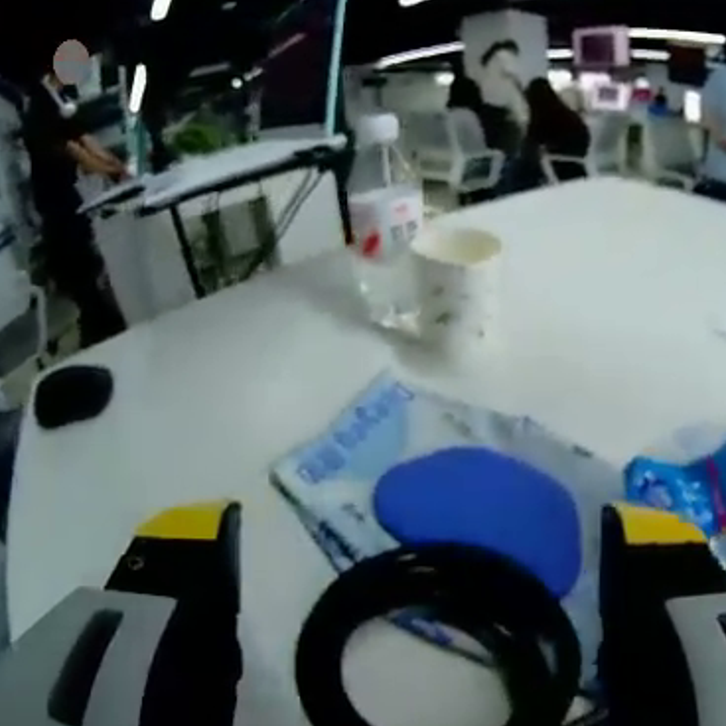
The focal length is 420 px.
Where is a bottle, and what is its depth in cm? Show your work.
Pixel: (383, 188)
Edge pixels: (352, 221), (421, 221)
Span in the image = 421 - 352 = 69 px
True span ~ 5.6 cm
Depth = focal length * true span / span in the image = 420 * 5.6 / 69 = 34.1 cm
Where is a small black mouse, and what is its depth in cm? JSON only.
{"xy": [72, 395], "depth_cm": 27.3}
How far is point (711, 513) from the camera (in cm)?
13.1
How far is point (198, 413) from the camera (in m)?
0.283
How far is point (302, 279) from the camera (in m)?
0.486
